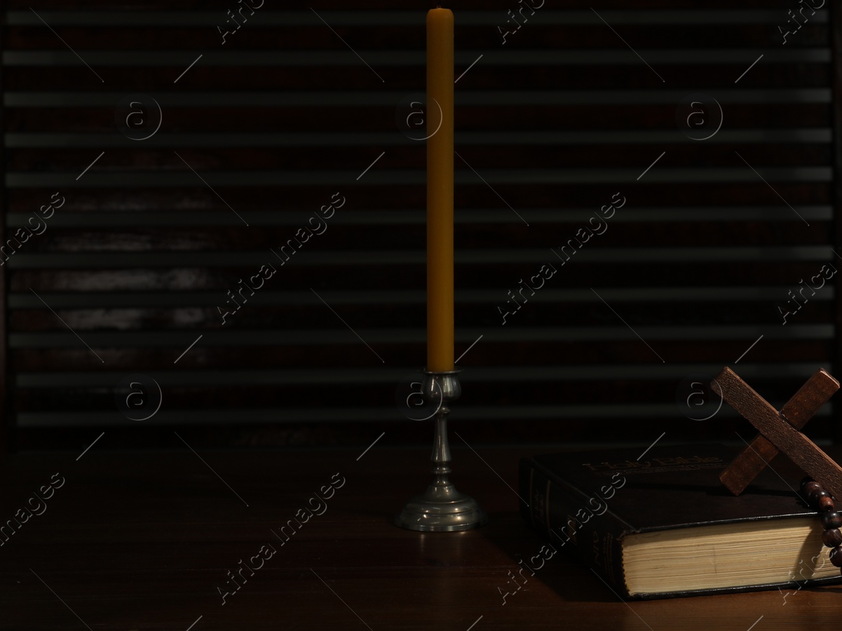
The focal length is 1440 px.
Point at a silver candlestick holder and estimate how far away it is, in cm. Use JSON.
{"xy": [441, 490], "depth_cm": 98.0}
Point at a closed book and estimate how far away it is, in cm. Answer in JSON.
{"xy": [672, 522], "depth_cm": 82.5}
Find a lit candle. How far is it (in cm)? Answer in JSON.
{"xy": [440, 185], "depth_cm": 94.2}
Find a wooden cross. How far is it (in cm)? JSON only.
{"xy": [807, 455], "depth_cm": 87.0}
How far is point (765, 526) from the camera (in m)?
0.845
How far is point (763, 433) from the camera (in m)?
0.879
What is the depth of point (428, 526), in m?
0.961
